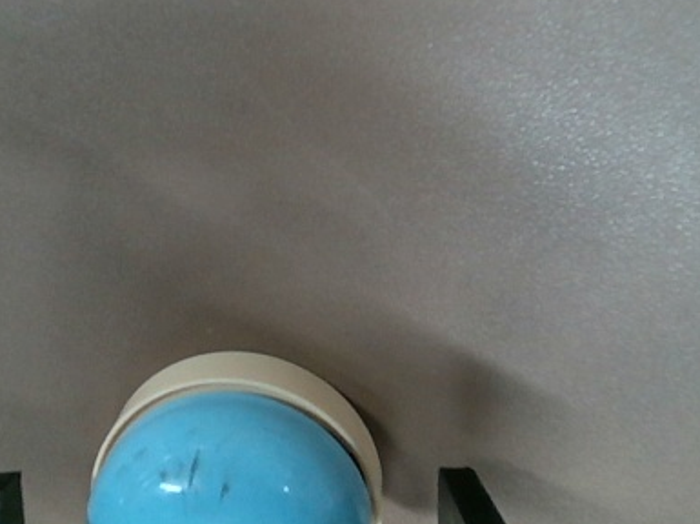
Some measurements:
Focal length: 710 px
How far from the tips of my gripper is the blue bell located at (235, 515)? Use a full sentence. The Euclidean distance from the gripper fingertips to the blue bell located at (235, 515) is 1.5 in.
